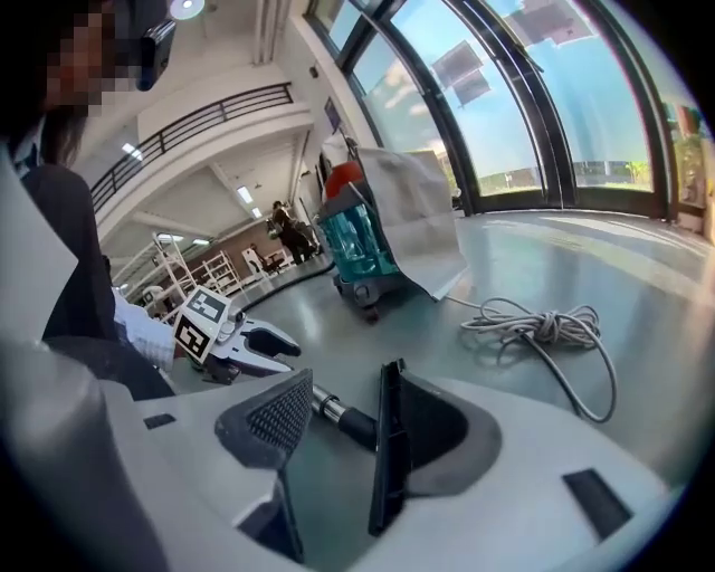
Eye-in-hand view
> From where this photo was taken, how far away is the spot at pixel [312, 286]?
The spot at pixel [312, 286] sits about 43.3 inches away.
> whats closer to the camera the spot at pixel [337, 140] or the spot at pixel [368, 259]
The spot at pixel [368, 259] is the nearer one.
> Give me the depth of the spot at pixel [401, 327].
Estimated at 16.1 inches.
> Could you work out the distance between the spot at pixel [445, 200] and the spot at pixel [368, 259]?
The distance is about 11.1 inches.
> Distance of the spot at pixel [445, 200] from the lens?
I'd say 16.2 inches.
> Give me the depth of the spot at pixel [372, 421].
It's about 7.5 inches away.
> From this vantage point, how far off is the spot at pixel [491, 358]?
Approximately 9.2 inches.
